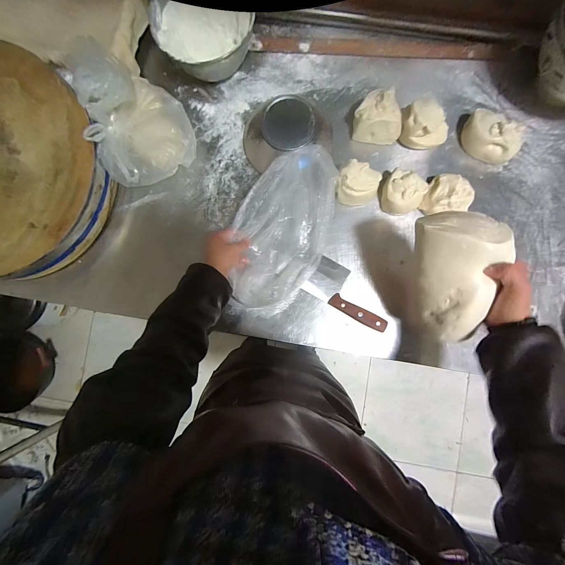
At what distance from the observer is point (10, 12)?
53.4cm

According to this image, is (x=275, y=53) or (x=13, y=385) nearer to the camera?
(x=275, y=53)

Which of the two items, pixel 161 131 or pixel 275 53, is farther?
pixel 275 53

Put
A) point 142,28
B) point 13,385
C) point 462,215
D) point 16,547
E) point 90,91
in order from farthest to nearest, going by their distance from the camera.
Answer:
1. point 13,385
2. point 142,28
3. point 90,91
4. point 462,215
5. point 16,547

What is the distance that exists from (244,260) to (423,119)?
17.54 inches

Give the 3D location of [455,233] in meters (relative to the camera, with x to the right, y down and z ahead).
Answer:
(0.234, -0.065, 0.351)

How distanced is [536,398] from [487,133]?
19.63 inches

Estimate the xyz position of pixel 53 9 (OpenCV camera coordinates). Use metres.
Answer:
(-0.492, -0.584, 0.559)

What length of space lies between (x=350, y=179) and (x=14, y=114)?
0.639 metres

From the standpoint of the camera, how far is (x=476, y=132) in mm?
538

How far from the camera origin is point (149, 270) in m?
0.582

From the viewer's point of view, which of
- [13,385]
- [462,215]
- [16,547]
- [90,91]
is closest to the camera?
[16,547]

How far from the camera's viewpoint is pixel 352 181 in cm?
52.5

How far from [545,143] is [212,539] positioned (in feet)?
2.814

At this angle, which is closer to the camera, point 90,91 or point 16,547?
point 16,547

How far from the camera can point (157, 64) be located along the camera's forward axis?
1.937 feet

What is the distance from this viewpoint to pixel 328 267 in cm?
56.0

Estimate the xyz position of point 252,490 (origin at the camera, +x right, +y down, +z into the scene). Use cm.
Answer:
(-2.2, 15.0, 18.1)

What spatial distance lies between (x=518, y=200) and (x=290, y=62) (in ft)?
1.901

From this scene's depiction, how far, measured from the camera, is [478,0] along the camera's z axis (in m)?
0.552

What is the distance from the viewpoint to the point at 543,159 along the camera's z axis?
0.561 metres

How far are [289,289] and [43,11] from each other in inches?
30.99

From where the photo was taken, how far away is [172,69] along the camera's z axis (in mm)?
600
